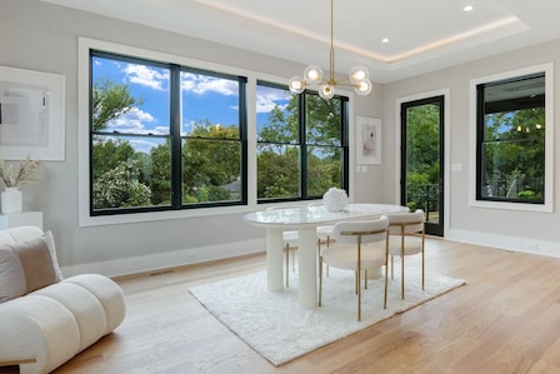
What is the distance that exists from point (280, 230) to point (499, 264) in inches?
107

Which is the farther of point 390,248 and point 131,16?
point 131,16

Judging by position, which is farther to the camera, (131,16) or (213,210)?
(213,210)

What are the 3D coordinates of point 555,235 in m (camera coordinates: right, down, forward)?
(3.56, 0.63, 4.16)

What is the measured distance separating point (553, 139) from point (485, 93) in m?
1.19

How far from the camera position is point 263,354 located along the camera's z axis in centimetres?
217

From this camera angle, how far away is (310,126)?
5482mm

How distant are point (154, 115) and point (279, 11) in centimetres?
190

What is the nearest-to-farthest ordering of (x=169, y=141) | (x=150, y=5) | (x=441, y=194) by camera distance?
(x=150, y=5) → (x=169, y=141) → (x=441, y=194)

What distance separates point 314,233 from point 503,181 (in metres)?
3.51

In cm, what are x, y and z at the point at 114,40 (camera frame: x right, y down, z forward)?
(-177, -158, 387)

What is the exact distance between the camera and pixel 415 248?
9.80 ft

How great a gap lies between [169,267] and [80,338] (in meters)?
2.01

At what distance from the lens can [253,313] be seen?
109 inches

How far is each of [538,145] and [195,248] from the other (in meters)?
4.69

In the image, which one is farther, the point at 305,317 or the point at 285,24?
the point at 285,24

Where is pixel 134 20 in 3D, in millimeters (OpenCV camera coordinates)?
(-1582, -1834, 3919)

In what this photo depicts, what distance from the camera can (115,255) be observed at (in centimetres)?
391

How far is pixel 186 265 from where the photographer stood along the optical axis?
4.26 metres

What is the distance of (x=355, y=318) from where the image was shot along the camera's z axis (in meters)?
2.62

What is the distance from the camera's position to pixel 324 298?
305 cm

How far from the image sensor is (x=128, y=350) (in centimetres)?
232

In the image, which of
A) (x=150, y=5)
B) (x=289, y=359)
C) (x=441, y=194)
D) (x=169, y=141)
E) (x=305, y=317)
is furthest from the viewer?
(x=441, y=194)
